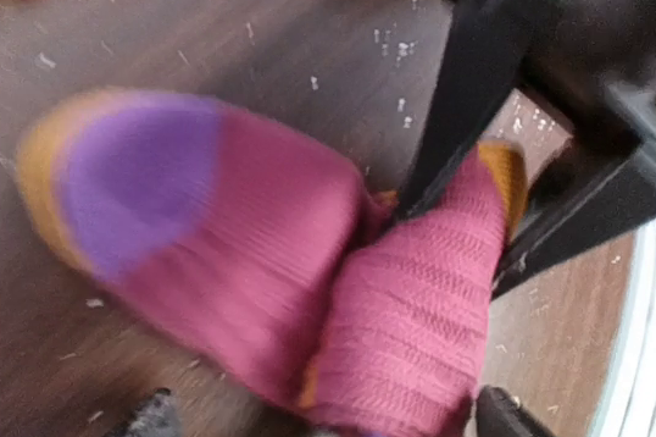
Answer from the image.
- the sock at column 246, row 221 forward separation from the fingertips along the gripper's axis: 4.7 cm
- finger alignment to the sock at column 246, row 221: left: 2.5 cm; up: 2.9 cm
